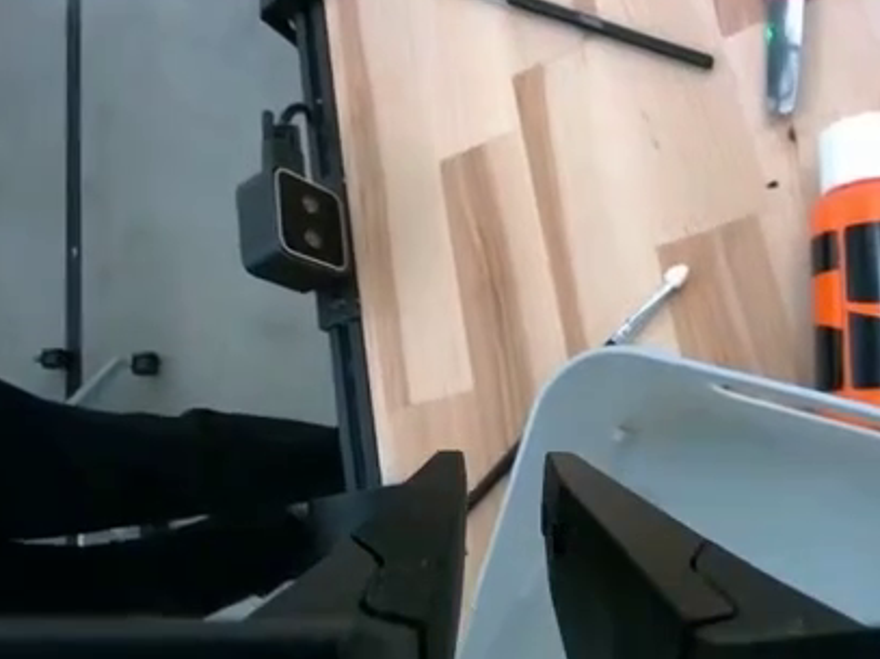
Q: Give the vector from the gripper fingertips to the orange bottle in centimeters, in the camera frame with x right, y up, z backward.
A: 11.8, 5.2, -9.9
